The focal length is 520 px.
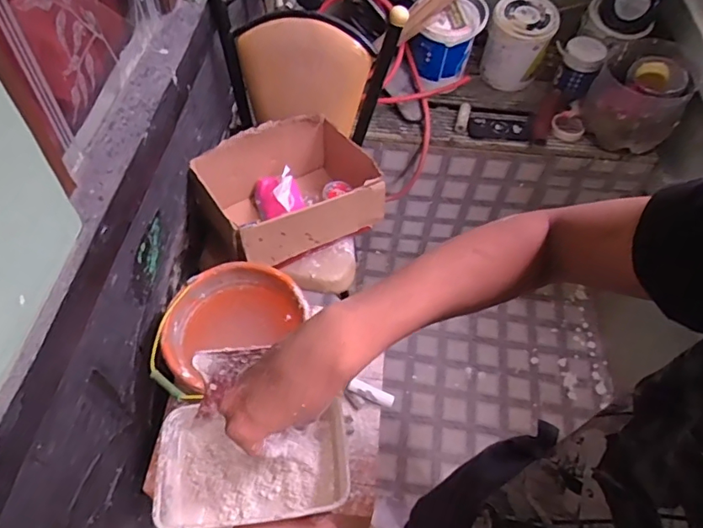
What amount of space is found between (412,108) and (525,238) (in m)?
1.146

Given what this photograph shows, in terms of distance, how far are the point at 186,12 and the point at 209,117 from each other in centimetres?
23.9

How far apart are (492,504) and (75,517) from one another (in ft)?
2.321

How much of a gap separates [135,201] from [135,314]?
222mm

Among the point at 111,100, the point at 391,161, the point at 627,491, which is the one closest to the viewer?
the point at 627,491

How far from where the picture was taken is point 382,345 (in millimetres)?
376

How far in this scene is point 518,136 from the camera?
1460 mm

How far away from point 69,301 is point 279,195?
59.4 cm

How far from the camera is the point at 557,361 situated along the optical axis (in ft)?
5.416

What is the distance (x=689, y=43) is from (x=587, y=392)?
992mm

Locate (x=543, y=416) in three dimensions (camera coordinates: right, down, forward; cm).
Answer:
(59.5, 47.3, 157.7)

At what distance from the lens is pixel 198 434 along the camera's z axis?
0.498 meters

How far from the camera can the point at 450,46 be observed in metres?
1.418

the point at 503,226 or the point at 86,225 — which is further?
the point at 86,225

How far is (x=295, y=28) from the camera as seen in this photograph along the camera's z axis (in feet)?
3.729

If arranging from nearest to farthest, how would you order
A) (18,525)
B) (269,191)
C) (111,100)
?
(18,525), (111,100), (269,191)

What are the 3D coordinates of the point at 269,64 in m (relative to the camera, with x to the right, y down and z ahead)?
(-0.191, -0.466, 1.230)

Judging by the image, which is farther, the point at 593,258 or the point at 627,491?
the point at 593,258

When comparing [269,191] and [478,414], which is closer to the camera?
[269,191]

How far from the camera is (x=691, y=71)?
1.294 meters

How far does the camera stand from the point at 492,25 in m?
1.485

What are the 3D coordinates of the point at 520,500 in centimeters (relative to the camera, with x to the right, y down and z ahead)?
(12.7, 17.8, 38.1)

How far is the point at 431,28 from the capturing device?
1.400 metres
